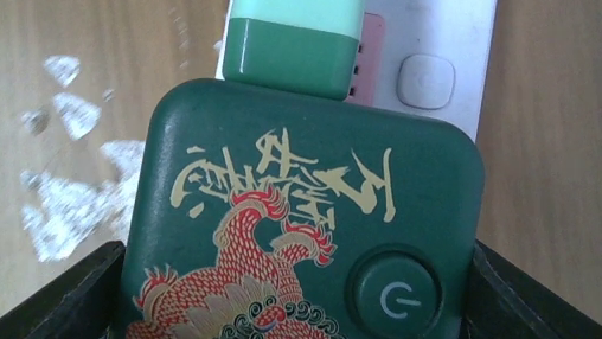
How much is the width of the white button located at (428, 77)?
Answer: 1.6 cm
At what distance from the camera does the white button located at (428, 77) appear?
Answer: 13.4 cm
